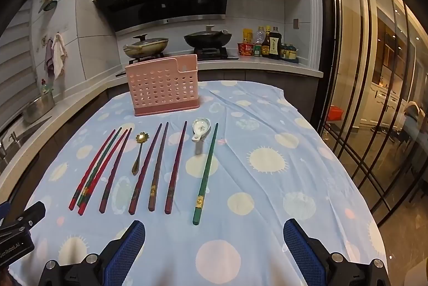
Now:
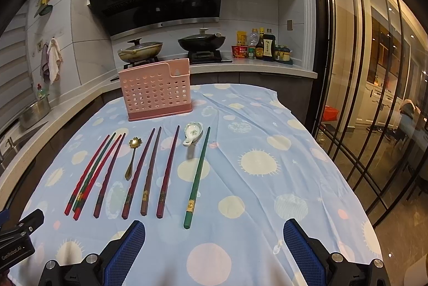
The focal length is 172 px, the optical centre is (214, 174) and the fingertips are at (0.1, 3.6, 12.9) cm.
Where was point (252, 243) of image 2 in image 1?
[261, 240]
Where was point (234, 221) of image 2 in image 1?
[243, 218]
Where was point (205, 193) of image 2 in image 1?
[214, 189]
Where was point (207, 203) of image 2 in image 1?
[216, 200]
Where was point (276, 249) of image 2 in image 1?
[285, 247]
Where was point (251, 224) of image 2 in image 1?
[260, 221]
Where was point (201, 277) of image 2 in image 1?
[210, 274]
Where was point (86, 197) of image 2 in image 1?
[92, 192]
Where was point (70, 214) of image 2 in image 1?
[74, 209]
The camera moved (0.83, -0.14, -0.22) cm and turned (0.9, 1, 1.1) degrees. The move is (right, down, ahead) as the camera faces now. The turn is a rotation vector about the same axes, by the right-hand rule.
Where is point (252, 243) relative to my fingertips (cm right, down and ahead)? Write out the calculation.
Same point in image 1: (261, 240)
Lens distortion: small
Without the rotation = (261, 240) rotated by (-0.9, -1, -1.1) degrees = (259, 242)
Disparity in x = 259 - 252 = 7 px, too small to triangulate
Depth: about 17.7 cm
Right of the camera: about 4.2 cm
Down from the camera: about 7.6 cm
Offset = (right, down, depth) - fingertips = (4.2, 7.6, 17.7) - (0.1, 3.6, 12.9) = (4.1, 4.0, 4.8) cm
Would the fingertips close on that exact spot? no
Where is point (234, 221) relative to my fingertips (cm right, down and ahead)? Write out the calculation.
Same point in image 1: (243, 218)
Lens distortion: small
Without the rotation = (243, 218) rotated by (-0.9, -1, -1.1) degrees = (241, 220)
Disparity in x = 241 - 234 = 7 px, too small to triangulate
Depth: about 20.0 cm
Right of the camera: about 2.4 cm
Down from the camera: about 5.6 cm
Offset = (right, down, depth) - fingertips = (2.4, 5.6, 20.0) - (0.1, 3.6, 12.9) = (2.3, 2.0, 7.1) cm
Would the fingertips close on that exact spot? no
